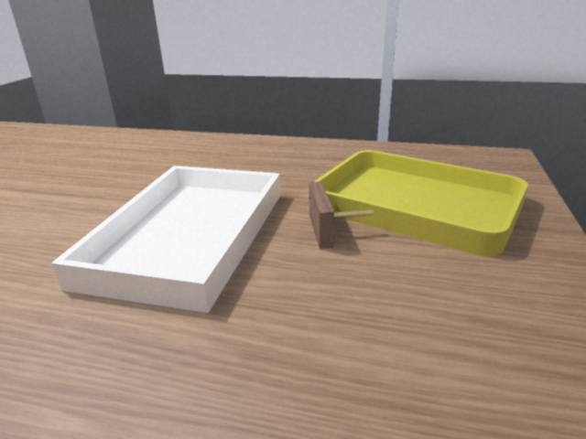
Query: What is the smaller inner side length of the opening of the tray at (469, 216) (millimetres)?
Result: around 214 mm
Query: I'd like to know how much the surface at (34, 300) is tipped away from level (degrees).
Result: around 0°
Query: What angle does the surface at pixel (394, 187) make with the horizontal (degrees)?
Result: around 0°
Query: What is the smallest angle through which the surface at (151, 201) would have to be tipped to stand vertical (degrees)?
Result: around 1°
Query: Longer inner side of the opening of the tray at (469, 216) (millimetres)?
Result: around 309 mm
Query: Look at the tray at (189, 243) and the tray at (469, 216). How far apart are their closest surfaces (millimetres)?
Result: around 66 mm
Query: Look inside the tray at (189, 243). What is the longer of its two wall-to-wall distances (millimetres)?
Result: around 319 mm
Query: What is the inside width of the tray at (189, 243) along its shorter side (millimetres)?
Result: around 194 mm
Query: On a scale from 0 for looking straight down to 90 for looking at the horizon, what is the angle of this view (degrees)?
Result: around 61°
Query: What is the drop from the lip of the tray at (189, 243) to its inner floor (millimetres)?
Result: around 36 mm
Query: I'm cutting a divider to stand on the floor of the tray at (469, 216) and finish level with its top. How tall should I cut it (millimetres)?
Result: around 33 mm
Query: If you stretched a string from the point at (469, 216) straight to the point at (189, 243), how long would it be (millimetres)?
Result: around 453 mm
